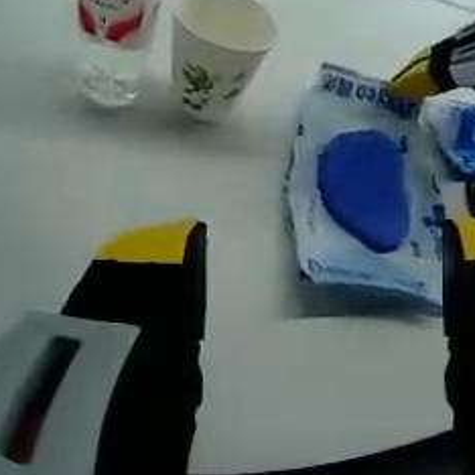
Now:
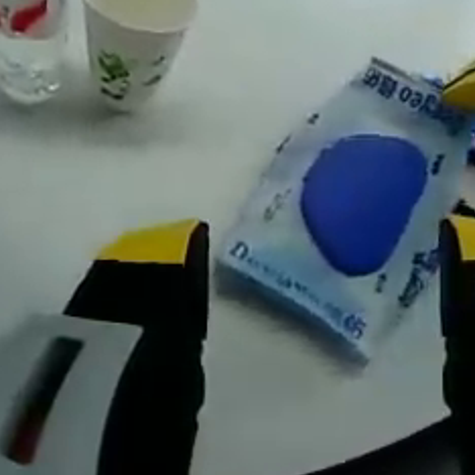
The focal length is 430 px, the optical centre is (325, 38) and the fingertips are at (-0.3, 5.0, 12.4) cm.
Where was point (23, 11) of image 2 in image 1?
[119, 22]
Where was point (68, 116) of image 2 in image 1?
[149, 121]
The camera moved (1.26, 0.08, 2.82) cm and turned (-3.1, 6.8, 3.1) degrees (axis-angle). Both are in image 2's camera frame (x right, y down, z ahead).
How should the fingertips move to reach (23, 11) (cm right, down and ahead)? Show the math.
Match in image 1: (119, 22)
Lens distortion: too large to triangulate
Estimated depth: about 19.0 cm
Right of the camera: about -16.3 cm
Down from the camera: about -1.5 cm
From the fingertips = (right, down, depth) - fingertips = (-16.3, -1.5, 19.0) - (-0.3, 5.0, 12.4) = (-16.0, -6.5, 6.6) cm
Between the fingers? no
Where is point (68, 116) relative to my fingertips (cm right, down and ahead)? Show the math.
Match in image 1: (149, 121)
Lens distortion: too large to triangulate
Estimated depth: about 24.5 cm
Right of the camera: about -17.1 cm
Down from the camera: about 5.2 cm
From the fingertips = (right, down, depth) - fingertips = (-17.1, 5.2, 24.5) - (-0.3, 5.0, 12.4) = (-16.8, 0.2, 12.1) cm
Between the fingers? no
